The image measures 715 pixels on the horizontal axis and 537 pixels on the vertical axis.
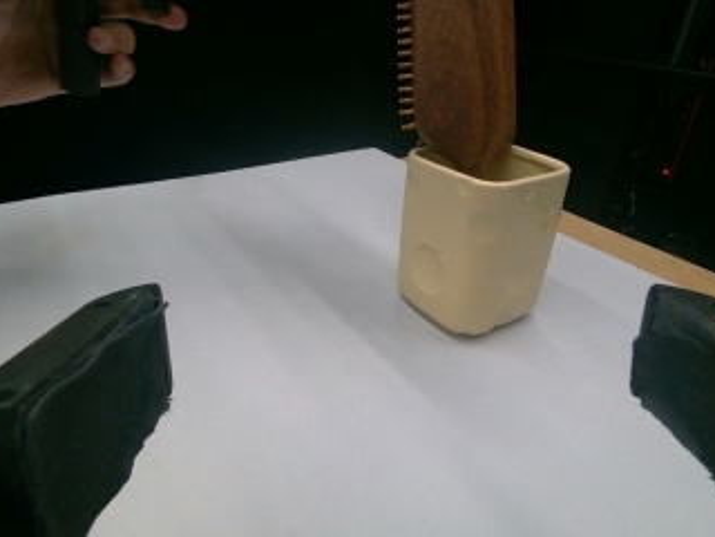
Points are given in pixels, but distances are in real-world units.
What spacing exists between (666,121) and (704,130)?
12.4cm

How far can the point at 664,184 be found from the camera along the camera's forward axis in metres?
1.759

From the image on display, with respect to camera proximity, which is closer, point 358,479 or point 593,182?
point 358,479

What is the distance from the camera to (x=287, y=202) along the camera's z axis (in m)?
0.512

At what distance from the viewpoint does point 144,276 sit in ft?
1.235

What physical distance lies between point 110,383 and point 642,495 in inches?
9.73

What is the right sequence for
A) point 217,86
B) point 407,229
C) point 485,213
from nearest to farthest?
point 485,213, point 407,229, point 217,86

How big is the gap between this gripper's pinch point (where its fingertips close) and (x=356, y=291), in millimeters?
257

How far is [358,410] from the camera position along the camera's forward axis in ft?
0.874

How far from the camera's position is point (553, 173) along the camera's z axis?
284mm

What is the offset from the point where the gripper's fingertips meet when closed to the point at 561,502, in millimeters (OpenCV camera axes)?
(85, 101, 109)

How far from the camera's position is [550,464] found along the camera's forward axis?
0.787 ft

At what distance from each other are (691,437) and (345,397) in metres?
0.211

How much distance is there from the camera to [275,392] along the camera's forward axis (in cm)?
27.5

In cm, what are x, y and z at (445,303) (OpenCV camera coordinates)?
(5.7, 2.2, 31.3)

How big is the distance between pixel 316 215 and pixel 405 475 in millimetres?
303

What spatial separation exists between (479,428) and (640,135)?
1700mm

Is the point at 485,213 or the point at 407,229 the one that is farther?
the point at 407,229

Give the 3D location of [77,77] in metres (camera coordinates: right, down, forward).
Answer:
(-0.183, -0.125, 0.315)

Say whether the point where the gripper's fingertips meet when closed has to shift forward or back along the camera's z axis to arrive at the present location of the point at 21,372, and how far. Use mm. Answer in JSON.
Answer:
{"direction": "back", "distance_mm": 52}

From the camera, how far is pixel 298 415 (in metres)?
0.261

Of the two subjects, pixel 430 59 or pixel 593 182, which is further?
pixel 593 182

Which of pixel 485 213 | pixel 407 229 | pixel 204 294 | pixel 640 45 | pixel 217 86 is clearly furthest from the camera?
pixel 640 45

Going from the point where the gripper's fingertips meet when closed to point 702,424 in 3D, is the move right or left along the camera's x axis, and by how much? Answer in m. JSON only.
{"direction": "right", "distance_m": 0.045}

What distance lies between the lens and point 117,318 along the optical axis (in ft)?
0.249

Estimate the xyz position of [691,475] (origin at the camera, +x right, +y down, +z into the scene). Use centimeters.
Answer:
(16.4, 10.2, 23.7)

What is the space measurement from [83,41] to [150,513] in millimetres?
281
